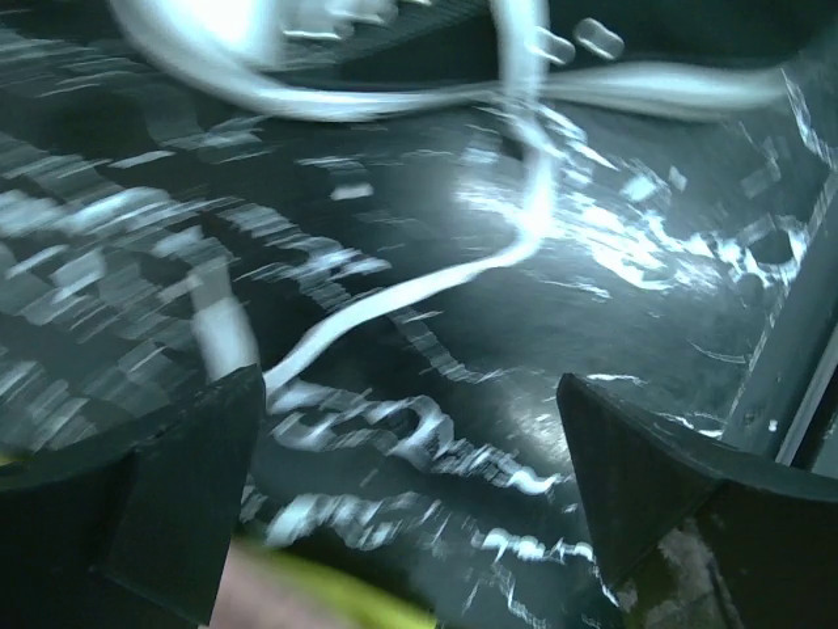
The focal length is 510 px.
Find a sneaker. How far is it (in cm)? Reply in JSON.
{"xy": [309, 59], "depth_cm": 19.2}
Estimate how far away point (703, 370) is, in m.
0.238
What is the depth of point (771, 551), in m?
0.060
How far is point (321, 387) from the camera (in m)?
0.244
